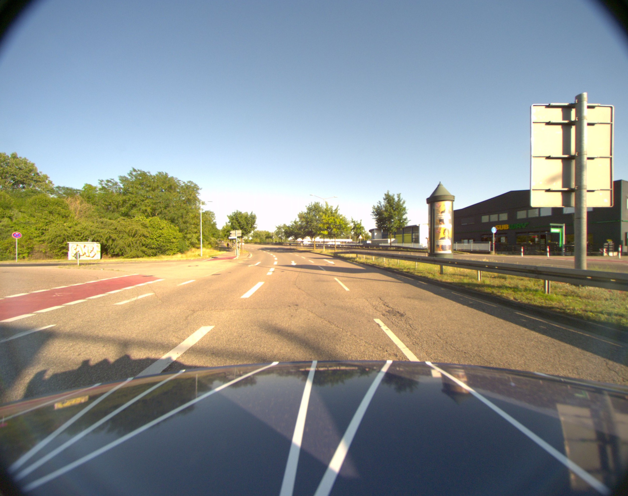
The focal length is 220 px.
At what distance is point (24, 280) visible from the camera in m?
11.3

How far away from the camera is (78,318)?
17.9ft

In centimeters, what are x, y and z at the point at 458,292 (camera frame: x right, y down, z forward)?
(433, 126, 665)

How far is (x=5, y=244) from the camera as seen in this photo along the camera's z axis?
24123mm

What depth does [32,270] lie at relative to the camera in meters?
15.5

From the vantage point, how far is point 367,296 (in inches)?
280

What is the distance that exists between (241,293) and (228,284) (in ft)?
7.81

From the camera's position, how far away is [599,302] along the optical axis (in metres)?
5.13

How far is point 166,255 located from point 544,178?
3722 cm

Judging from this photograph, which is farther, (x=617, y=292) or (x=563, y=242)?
(x=563, y=242)

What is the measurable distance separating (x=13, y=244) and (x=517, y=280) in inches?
1701

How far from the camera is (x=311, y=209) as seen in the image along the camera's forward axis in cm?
4540

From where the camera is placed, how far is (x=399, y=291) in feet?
24.9

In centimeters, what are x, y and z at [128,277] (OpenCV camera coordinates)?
(-1070, 153, 1264)

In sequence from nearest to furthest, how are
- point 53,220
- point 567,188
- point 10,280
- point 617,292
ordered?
1. point 617,292
2. point 567,188
3. point 10,280
4. point 53,220

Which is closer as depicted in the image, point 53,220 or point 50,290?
point 50,290

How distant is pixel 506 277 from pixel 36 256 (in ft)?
137

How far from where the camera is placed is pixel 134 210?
36866 mm

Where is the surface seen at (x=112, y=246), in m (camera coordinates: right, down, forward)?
(-24.61, -0.46, 26.73)

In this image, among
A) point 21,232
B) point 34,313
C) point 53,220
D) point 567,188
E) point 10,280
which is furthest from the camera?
point 53,220

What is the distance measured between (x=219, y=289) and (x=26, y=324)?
477 centimetres

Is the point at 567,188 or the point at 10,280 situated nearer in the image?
the point at 567,188

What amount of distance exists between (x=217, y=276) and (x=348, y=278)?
7647 mm
